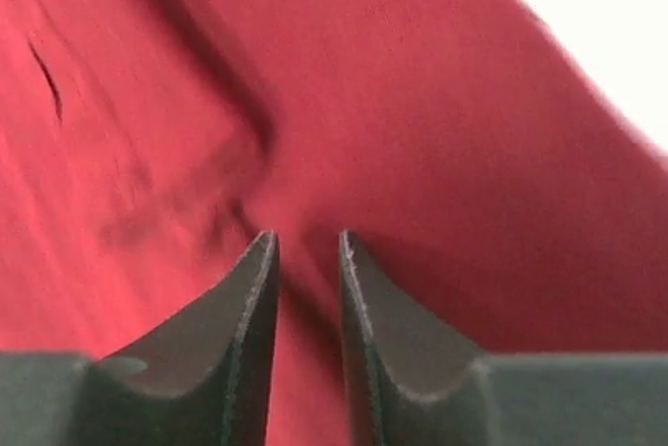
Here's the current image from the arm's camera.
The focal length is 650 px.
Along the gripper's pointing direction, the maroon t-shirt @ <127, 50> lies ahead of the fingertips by 7 centimetres.
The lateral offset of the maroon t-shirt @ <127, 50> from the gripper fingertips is 5 centimetres left.
